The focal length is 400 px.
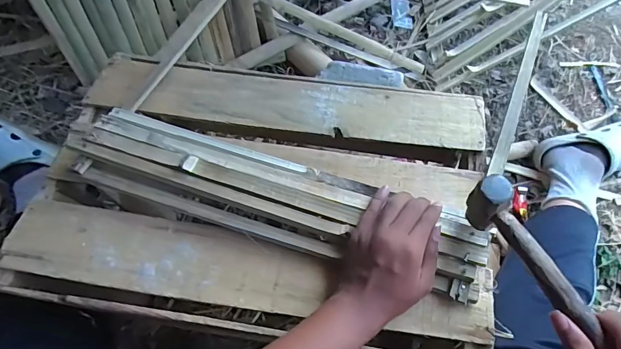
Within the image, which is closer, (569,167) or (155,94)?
(155,94)

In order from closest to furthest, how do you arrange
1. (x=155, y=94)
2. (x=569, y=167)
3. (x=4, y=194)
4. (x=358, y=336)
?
(x=358, y=336), (x=155, y=94), (x=569, y=167), (x=4, y=194)

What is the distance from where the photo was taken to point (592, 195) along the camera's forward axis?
2.385 ft

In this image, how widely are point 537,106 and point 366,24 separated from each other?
0.502 m

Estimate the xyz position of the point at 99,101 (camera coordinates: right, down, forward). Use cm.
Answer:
(-30.9, -11.0, 63.0)

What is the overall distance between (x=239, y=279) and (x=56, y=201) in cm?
27.6

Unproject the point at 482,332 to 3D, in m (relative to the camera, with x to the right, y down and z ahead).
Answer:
(0.190, 0.173, 0.428)

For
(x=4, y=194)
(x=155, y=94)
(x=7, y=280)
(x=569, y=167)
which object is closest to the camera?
(x=7, y=280)

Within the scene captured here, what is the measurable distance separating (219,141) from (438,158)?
55.3 cm

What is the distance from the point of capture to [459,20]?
0.951 m

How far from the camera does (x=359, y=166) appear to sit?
0.534 meters

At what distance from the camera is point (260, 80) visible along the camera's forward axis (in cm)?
63.1

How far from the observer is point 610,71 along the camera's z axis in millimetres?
960

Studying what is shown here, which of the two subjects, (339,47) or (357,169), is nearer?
(357,169)

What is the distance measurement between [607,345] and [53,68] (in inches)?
47.16

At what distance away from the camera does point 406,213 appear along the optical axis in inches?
17.13

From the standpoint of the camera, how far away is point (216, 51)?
3.221 feet

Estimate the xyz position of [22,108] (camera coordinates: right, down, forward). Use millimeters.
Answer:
(-649, -153, 988)

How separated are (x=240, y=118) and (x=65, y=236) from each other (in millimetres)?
263

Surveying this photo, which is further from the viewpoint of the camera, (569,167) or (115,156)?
(569,167)

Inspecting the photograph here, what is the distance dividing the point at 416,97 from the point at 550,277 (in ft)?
1.027

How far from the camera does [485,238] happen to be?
17.34 inches

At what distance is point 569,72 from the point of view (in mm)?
966
